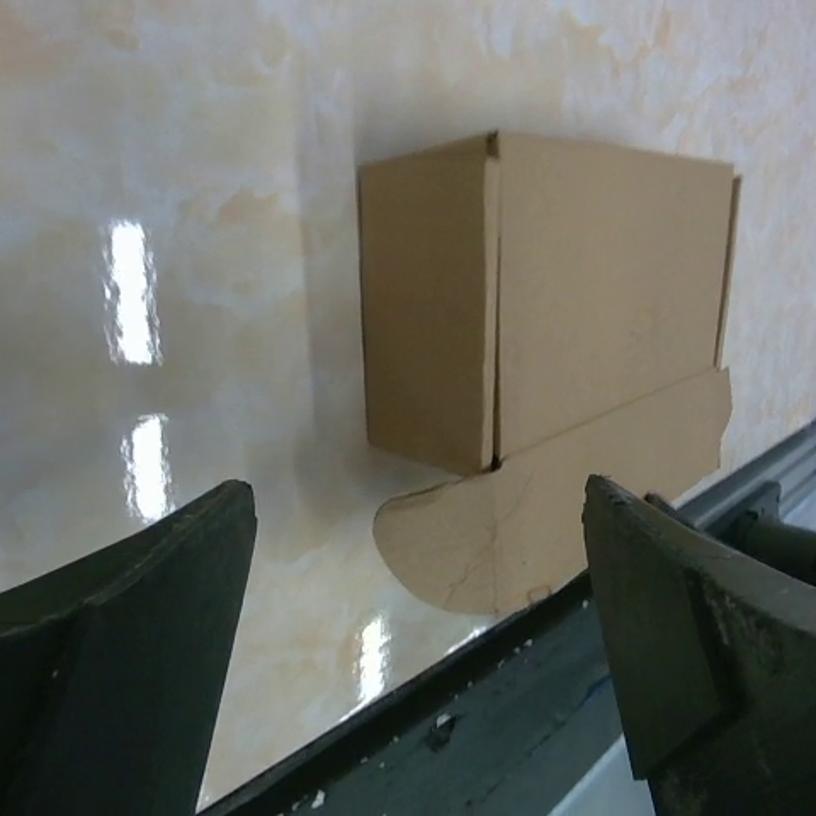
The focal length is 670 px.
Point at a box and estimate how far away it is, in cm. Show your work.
Pixel: (544, 276)
Opposite edges: (546, 138), (554, 438)
Apparent span = sqrt((554 - 546)^2 + (438 - 138)^2) = 300 px
Actual span: about 8.9 cm
Depth = focal length * actual span / apparent span = 670 * 8.9 / 300 = 19.9 cm
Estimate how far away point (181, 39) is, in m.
0.159
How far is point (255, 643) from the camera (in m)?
0.207
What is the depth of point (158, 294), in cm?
16.6
